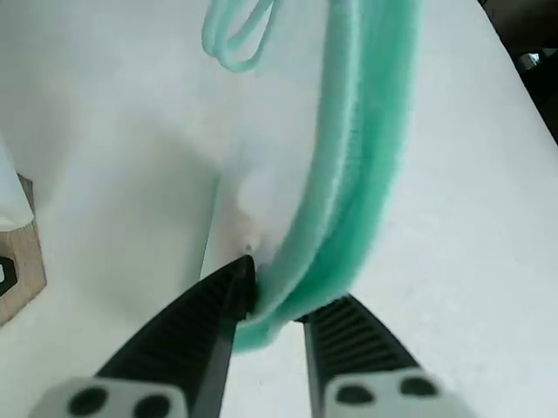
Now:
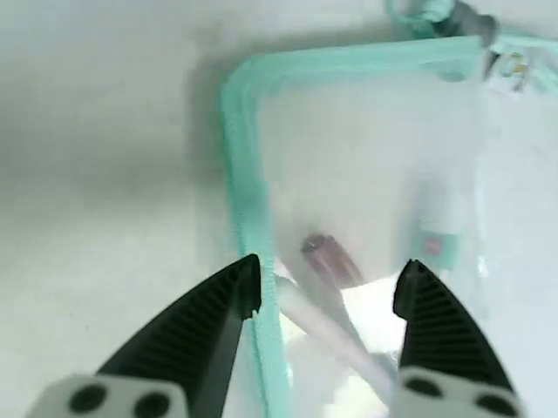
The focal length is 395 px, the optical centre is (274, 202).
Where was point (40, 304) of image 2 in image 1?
[237, 355]
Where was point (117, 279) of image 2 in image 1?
[273, 340]
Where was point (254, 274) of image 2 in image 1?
on the gripper
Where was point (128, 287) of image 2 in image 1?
[280, 345]
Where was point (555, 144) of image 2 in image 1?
[548, 237]
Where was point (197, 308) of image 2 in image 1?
on the gripper
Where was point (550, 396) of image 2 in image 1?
out of view
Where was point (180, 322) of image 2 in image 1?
on the gripper
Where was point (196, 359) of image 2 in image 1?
on the gripper
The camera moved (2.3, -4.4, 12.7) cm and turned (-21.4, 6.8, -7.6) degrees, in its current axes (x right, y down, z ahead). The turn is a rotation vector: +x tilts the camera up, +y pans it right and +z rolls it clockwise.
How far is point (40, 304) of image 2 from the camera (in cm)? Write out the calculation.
In image 1: (237, 355)
Lens distortion: small
With the camera's turn undone = (237, 355) rotated by (21.4, -6.8, 7.6) degrees = (183, 193)
Shift in x = 183 − 40 = 143 px
Pixels from centre = 183 − 274 = -91 px
Depth = (focal length × move right − pixels from centre × move ahead) / shift = (395 × 2.3 − (-91) × 12.7) / 143 = (908.5 − (-1155.7)) / 143 = 2064.2 / 143 = 14.4 cm
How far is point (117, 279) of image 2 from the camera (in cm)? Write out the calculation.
In image 1: (273, 340)
Lens distortion: small
With the camera's turn undone = (273, 340) rotated by (21.4, -6.8, 7.6) degrees = (219, 184)
Shift in x = 219 − 117 = 102 px
Pixels from centre = 219 − 274 = -55 px
Depth = (focal length × move right − pixels from centre × move ahead) / shift = (395 × 2.3 − (-55) × 12.7) / 102 = (908.5 − (-698.5)) / 102 = 1607 / 102 = 15.8 cm
